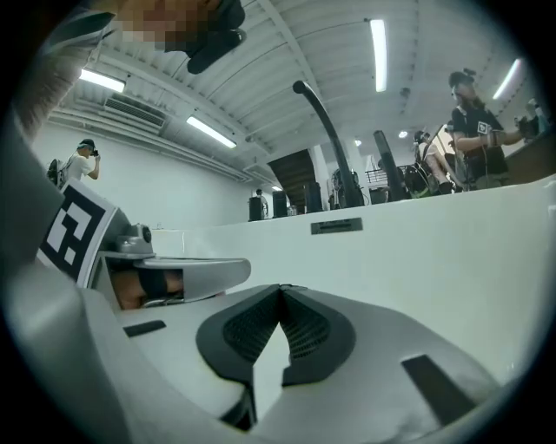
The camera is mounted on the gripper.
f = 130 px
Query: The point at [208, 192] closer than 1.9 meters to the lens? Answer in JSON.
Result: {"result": false}
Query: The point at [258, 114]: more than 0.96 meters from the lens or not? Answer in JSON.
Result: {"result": true}
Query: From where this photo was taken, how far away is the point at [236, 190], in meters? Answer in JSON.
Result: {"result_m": 4.33}
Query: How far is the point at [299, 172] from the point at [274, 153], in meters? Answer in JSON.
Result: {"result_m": 1.04}
